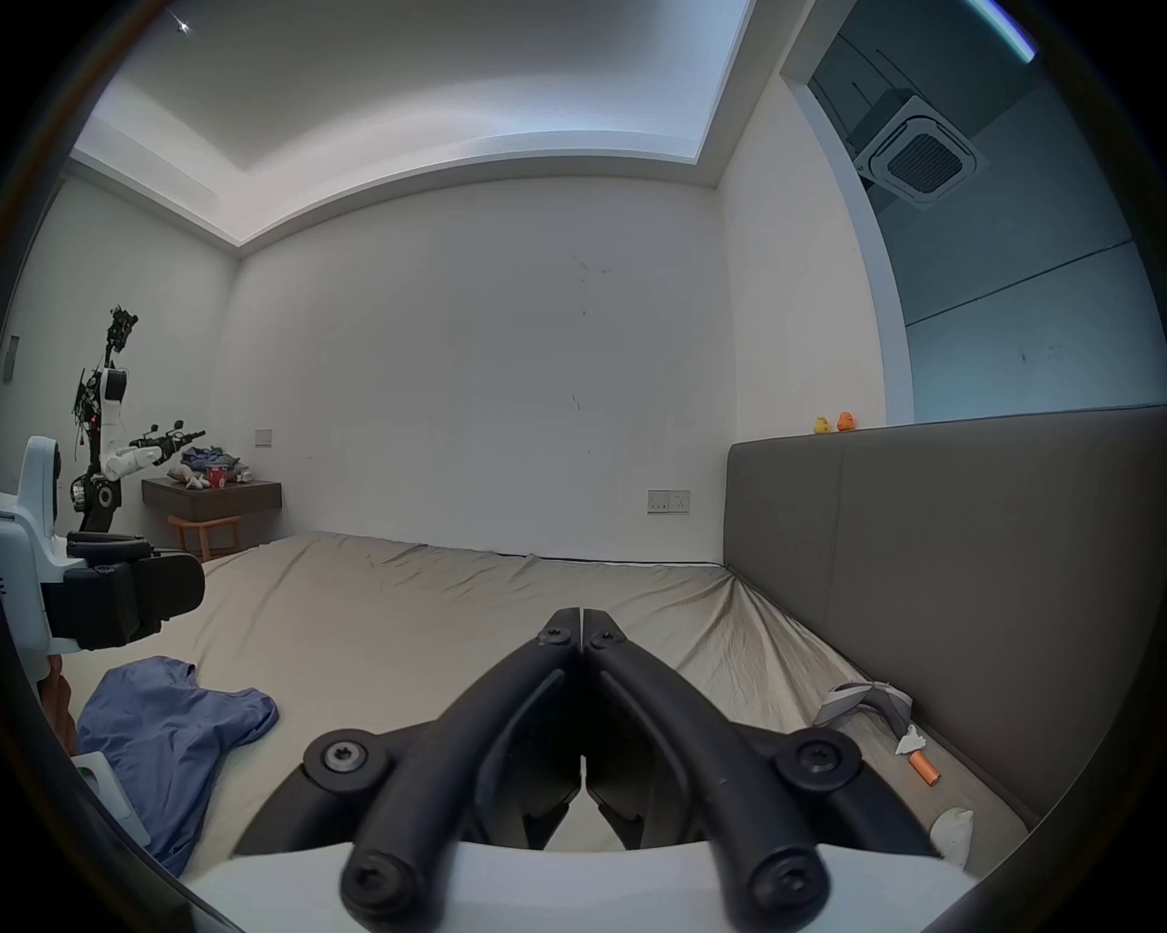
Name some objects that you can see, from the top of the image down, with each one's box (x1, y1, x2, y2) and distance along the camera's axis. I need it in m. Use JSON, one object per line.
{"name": "white wall socket", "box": [647, 490, 690, 514], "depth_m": 1.392}
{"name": "gray fabric item", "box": [64, 535, 1025, 877], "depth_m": 0.646}

